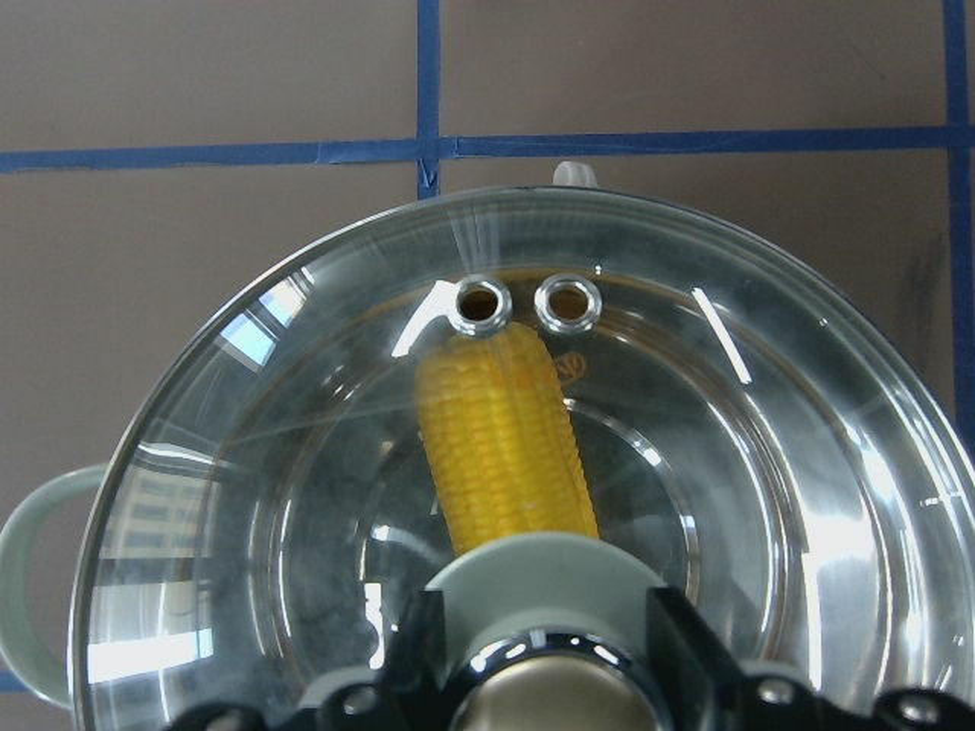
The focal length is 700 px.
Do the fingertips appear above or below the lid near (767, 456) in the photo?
Below.
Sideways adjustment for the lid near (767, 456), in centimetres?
right 7.9
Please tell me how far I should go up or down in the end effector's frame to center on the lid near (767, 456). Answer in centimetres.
up 2.2
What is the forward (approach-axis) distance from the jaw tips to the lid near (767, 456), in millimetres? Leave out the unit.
74
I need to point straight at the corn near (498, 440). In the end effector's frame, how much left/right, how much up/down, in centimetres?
left 1.0 / up 3.0
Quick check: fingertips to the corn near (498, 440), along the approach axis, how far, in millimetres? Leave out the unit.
63
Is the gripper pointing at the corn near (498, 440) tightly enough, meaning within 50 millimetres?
Yes.
